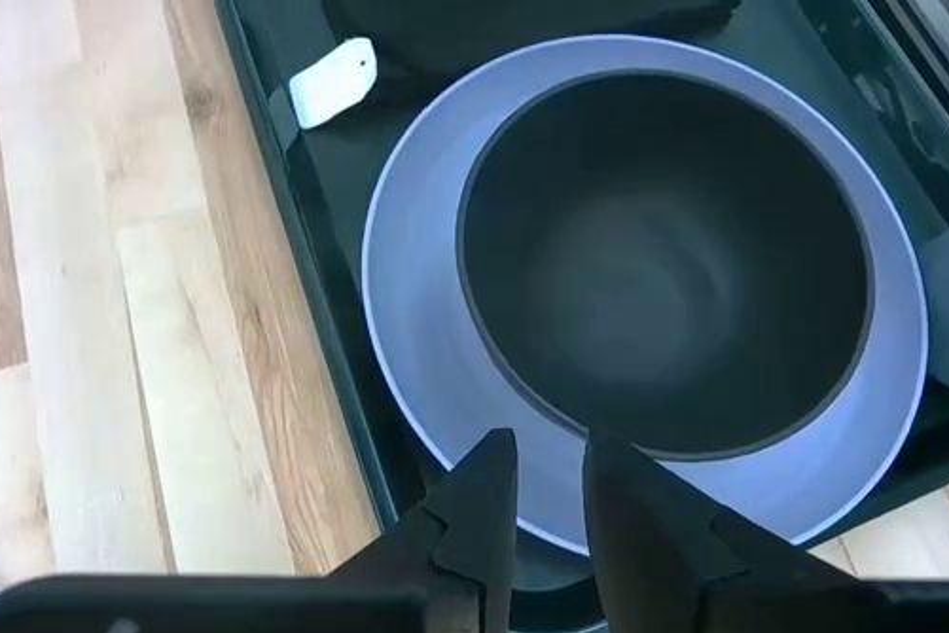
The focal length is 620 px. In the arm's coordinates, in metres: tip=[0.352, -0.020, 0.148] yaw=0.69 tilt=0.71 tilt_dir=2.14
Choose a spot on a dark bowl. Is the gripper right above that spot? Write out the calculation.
Dark bowl: pixel (665, 253)
Going straight down, the gripper lands at: (477, 515)
Gap right in the picture ~ 0.081 m
Gap up in the picture ~ 0.112 m
Picture right, in the arm's axes = (cos(yaw), sin(yaw)) = (cos(0.69), sin(0.69)) = (0.771, 0.637)
Picture up, in the arm's axes = (-sin(yaw), cos(yaw)) = (-0.637, 0.771)
Move = gap right * picture right + gap up * picture up = 0.081 * (0.771, 0.637) + 0.112 * (-0.637, 0.771) = (-0.009, 0.138) m
Target = tip + move = (0.352, -0.020) + (-0.009, 0.138) = (0.343, 0.118) m
Length of the move = sqrt((-0.009)**2 + 0.138**2) = 0.138 m
Lined up (within 0.02 m)? 0.138 >= 0.02, so no
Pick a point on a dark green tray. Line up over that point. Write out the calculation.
Dark green tray: pixel (817, 44)
Going straight down, the gripper lands at: (477, 515)
Gap right in the picture ~ 0.205 m
Gap up in the picture ~ 0.277 m
Picture right, in the arm's axes = (cos(yaw), sin(yaw)) = (cos(0.69), sin(0.69)) = (0.771, 0.637)
Picture up, in the arm's axes = (-sin(yaw), cos(yaw)) = (-0.637, 0.771)
Move = gap right * picture right + gap up * picture up = 0.205 * (0.771, 0.637) + 0.277 * (-0.637, 0.771) = (-0.018, 0.344) m
Target = tip + move = (0.352, -0.020) + (-0.018, 0.344) = (0.334, 0.324) m
Length of the move = sqrt((-0.018)**2 + 0.344**2) = 0.344 m
Lined up before moving (within 0.02 m)? 0.344 >= 0.02, so no
